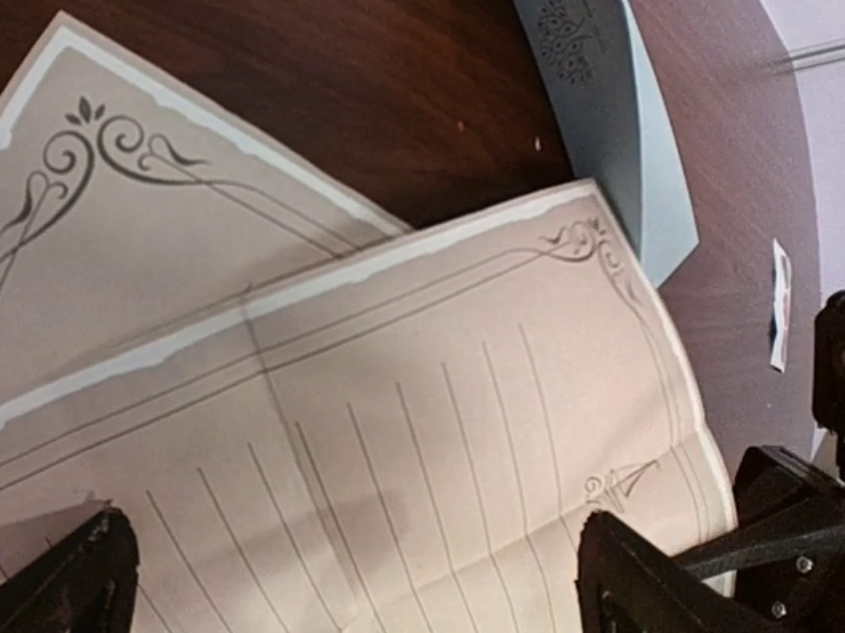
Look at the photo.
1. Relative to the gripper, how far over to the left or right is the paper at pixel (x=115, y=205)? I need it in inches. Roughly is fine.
2 in to the left
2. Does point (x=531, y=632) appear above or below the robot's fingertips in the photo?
below
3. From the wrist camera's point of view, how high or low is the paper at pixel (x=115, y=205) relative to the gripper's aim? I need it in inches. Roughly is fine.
2 in up
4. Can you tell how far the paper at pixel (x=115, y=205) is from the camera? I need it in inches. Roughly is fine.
4 in
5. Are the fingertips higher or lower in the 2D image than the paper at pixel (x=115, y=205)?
lower
